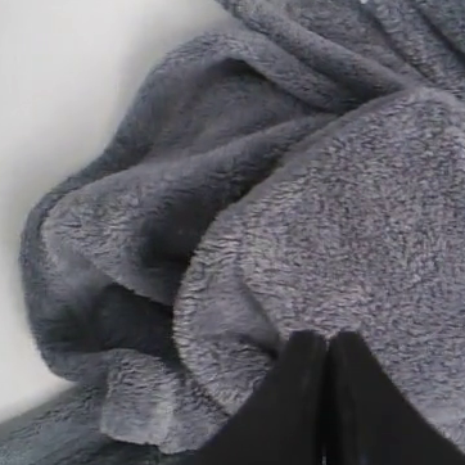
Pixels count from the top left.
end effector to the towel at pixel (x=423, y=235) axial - 9.1 centimetres
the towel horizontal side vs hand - right
